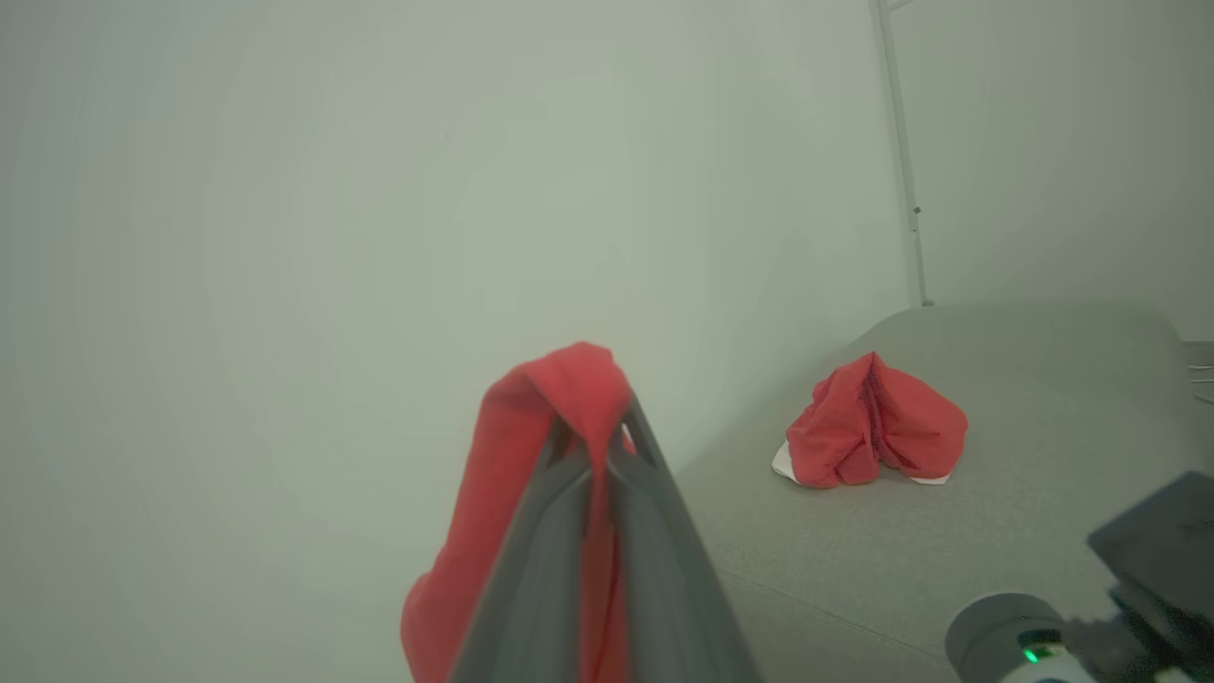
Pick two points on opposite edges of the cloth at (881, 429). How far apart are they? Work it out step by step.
Physical size ≈ 14.0 cm
Endpoints: (849, 484), (913, 377)
Size in pixels = √((913 - 849)² + (484 - 377)²) = 125 px
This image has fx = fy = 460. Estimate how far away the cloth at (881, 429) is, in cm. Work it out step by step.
Depth = focal length × physical size / size in pixels = 460 × 14.0 / 125 = 51.5 cm
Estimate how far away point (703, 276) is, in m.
0.913
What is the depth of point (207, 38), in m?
0.425
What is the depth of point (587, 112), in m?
0.719
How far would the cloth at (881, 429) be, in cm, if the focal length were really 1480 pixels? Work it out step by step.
Depth = focal length × physical size / size in pixels = 1480 × 14.0 / 125 = 165.8 cm
